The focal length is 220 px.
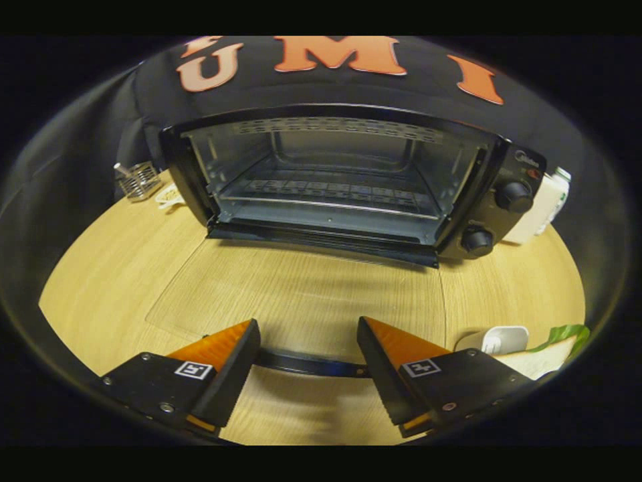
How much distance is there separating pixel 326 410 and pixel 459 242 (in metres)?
0.225

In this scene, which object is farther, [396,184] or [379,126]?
[396,184]

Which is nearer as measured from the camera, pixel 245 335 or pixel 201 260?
pixel 245 335

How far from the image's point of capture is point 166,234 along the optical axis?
34.5 cm

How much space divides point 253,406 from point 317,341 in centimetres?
10.3

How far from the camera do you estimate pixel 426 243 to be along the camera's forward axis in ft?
0.740

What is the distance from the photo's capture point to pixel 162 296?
24.0cm

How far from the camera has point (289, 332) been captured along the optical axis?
202 mm

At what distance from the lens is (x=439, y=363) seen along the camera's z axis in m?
0.074

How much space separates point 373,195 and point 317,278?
0.158 m

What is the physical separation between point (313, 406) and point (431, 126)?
0.284m

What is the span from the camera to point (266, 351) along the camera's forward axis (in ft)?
0.617

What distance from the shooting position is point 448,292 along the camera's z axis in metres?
0.217

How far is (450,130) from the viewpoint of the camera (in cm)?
12.7

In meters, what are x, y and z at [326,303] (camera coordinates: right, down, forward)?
(0.006, 0.076, 0.225)

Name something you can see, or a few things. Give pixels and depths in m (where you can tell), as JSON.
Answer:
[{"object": "small wire basket", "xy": [138, 179]}, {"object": "white bottle", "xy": [548, 201]}, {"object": "black toaster oven", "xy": [337, 177], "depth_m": 0.355}, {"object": "food", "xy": [544, 358]}]

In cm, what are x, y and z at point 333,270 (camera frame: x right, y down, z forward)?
(1.5, 4.0, 25.6)
